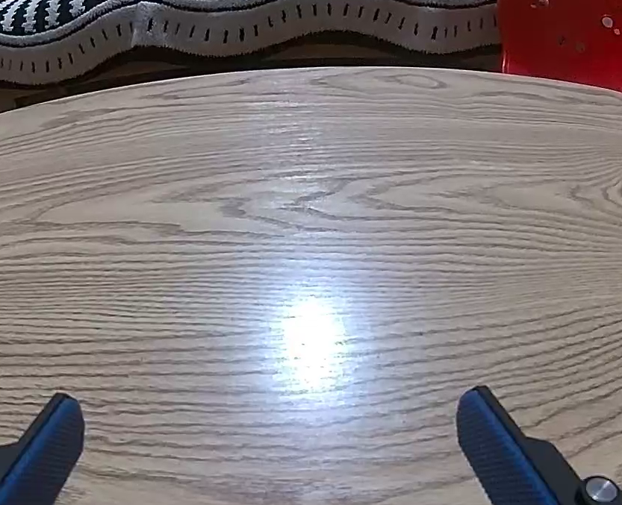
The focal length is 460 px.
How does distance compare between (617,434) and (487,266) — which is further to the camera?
(487,266)

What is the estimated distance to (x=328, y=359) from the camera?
0.186 meters

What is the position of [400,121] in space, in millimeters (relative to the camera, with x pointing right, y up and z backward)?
(68, 98, -332)

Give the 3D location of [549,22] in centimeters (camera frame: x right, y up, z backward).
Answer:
(48.7, 46.3, -74.8)

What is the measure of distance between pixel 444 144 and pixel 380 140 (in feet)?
0.151

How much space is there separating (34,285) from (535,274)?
10.44 inches

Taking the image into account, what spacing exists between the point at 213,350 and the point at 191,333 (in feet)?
0.045

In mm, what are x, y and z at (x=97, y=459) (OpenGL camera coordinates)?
(-81, -80, -150)

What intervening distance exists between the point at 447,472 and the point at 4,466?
0.468 feet

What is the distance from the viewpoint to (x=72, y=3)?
2.578 feet

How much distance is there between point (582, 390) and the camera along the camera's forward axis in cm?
17.0

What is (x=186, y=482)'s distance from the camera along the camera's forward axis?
0.478ft

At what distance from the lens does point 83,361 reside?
0.595 feet

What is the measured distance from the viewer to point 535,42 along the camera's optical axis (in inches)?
30.41

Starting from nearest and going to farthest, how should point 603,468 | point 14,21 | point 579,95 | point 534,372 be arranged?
1. point 603,468
2. point 534,372
3. point 579,95
4. point 14,21

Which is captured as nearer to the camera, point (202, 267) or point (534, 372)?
point (534, 372)

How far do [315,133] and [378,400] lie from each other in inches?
8.05

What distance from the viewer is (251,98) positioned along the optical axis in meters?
0.362

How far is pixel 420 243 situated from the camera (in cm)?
23.6

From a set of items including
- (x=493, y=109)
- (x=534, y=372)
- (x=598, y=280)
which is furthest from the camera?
(x=493, y=109)

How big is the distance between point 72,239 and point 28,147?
0.154 metres

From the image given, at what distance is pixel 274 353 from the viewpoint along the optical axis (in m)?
0.188

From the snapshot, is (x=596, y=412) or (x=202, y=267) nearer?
(x=596, y=412)
